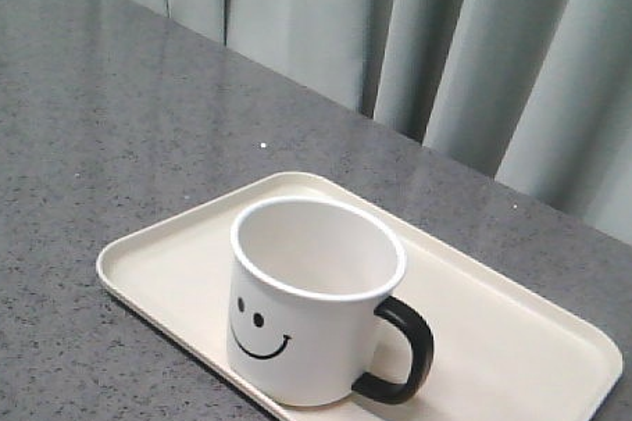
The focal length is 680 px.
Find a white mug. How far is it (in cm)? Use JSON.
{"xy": [320, 266], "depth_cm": 41.4}
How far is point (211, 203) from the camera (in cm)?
50.8
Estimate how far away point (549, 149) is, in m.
0.62
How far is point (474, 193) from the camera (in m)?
0.62
